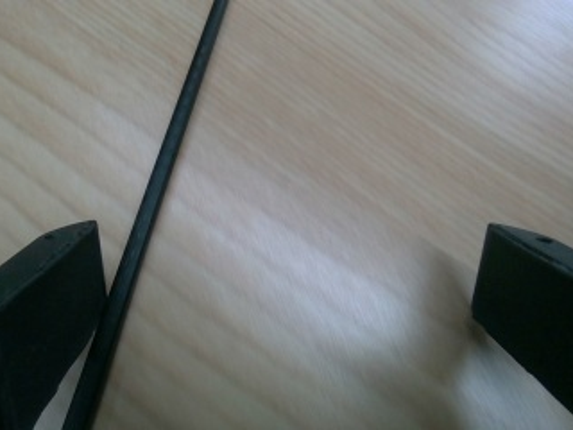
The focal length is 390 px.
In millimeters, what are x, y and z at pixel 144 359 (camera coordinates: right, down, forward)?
(-34, 34, 90)

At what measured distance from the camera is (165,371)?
8.9 centimetres

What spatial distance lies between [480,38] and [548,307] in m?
0.103

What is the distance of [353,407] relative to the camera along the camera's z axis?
9.1 cm

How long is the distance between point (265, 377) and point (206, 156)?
61 mm

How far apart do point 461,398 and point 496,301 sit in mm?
28

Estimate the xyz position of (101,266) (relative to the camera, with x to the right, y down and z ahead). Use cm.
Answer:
(-4.0, 1.1, 8.0)

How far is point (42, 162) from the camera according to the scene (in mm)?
105

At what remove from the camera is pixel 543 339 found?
0.237ft

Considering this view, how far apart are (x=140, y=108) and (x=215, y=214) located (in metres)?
0.042

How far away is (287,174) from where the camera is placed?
11.1 centimetres

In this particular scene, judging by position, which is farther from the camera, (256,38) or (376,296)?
(256,38)

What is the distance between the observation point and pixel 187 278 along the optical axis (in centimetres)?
9.7

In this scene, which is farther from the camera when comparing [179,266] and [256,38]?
[256,38]

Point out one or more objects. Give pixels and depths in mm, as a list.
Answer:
- rod (165, 171): 107 mm

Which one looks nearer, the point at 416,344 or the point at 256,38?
the point at 416,344

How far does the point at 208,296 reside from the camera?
0.316ft

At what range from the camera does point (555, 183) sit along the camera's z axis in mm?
118
